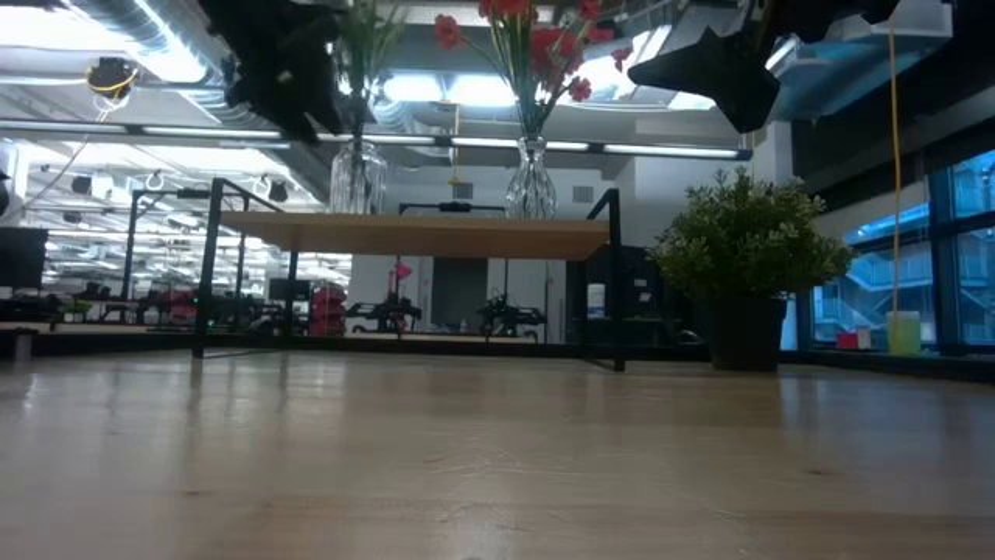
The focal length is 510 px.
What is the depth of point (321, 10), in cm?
53.1
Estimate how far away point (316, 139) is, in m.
0.573
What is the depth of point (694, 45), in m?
0.324
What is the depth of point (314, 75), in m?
0.509
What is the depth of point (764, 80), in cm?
33.0
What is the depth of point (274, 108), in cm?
54.6
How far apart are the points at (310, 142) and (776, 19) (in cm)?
46.1
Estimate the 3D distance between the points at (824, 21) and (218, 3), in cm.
49.0
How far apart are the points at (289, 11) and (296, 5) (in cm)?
1.6
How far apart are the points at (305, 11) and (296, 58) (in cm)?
10.7
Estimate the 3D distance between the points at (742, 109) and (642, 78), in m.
0.071
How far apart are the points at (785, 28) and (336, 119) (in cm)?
41.3
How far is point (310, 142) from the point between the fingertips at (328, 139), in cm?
2.6
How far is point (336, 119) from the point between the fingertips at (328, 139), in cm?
3.4
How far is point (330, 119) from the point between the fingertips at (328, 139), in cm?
3.7
